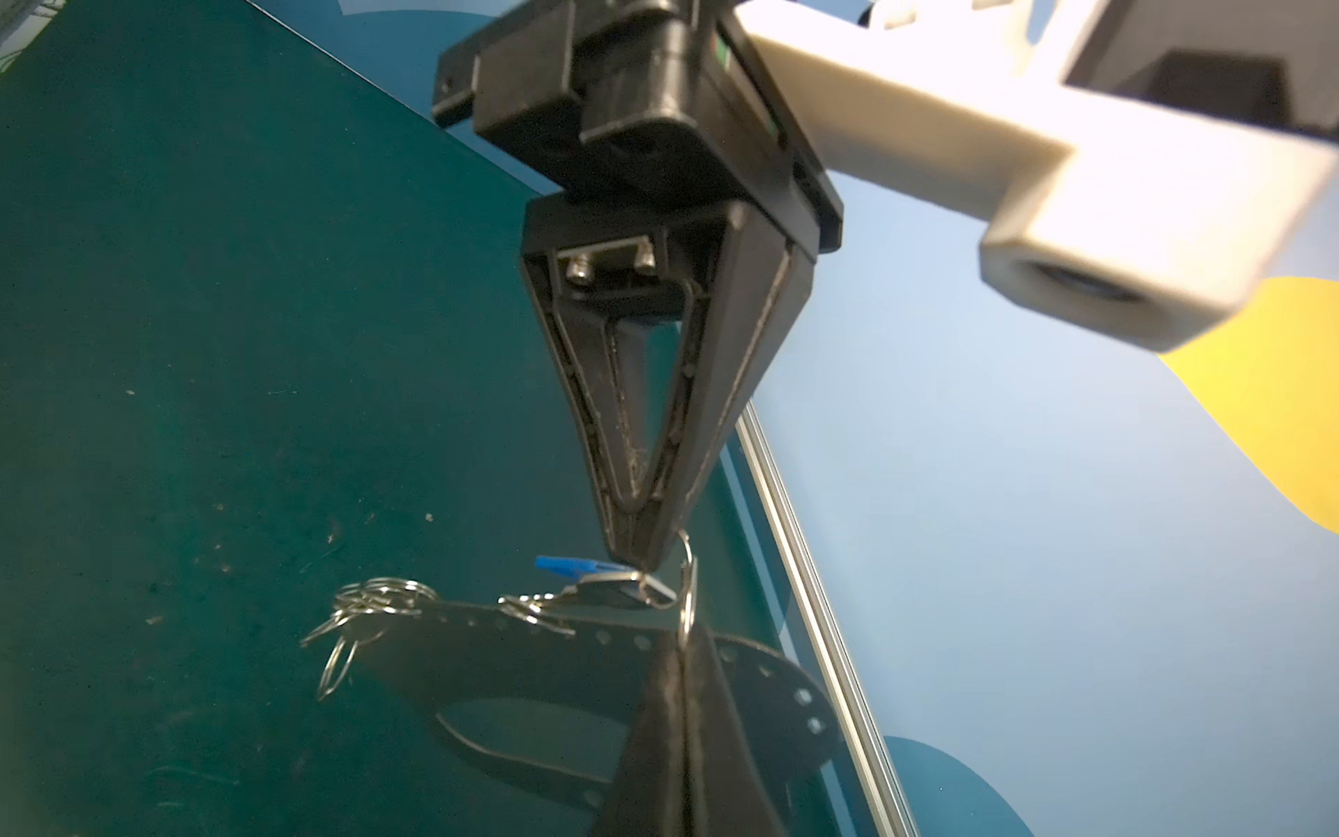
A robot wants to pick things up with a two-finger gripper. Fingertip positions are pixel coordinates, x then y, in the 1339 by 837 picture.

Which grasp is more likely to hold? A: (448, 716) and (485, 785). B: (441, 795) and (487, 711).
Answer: B

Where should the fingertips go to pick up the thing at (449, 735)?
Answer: [[455, 809], [456, 697]]

